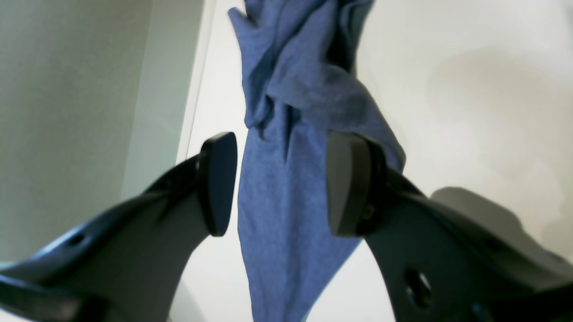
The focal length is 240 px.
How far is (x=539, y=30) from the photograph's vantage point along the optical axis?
122mm

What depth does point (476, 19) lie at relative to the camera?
0.146m

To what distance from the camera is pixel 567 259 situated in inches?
4.14

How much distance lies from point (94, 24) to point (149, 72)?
0.347ft

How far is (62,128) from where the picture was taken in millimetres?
412

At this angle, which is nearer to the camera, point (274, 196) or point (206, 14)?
point (274, 196)

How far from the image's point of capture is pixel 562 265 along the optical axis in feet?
0.346

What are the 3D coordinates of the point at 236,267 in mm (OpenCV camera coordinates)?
(-76, 145, 338)

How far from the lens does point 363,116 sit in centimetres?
19.4

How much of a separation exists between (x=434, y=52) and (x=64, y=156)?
1.844 feet

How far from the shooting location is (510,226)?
12.2cm

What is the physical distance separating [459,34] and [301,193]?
17.2 centimetres

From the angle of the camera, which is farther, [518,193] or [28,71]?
[28,71]

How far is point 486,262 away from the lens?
0.050m

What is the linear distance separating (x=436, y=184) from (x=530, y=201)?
4.4 cm

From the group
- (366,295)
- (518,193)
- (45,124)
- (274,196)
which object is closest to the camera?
(518,193)

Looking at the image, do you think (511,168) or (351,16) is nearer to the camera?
(511,168)

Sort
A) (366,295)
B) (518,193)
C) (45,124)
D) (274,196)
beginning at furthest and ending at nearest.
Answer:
(45,124)
(274,196)
(366,295)
(518,193)

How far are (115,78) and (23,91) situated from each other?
0.420ft

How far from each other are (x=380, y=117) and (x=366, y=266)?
0.114 meters

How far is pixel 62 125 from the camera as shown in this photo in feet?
1.351

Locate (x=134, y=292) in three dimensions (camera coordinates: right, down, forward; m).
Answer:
(-0.040, 0.033, 0.061)

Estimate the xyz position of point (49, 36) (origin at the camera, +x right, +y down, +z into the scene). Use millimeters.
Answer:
(-386, -204, 380)
